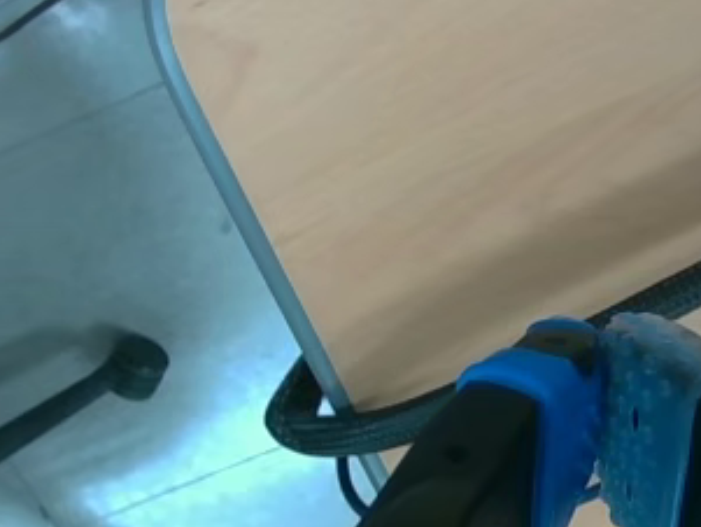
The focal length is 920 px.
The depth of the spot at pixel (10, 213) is one hundred fifteen centimetres.
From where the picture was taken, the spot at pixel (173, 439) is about one hundred twenty-four centimetres away.
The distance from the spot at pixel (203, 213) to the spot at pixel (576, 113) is eighty-seven centimetres.
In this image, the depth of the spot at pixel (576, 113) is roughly twenty-nine centimetres.
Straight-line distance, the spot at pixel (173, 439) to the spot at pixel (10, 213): thirty-four centimetres.
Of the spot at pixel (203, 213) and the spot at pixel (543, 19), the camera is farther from the spot at pixel (203, 213).
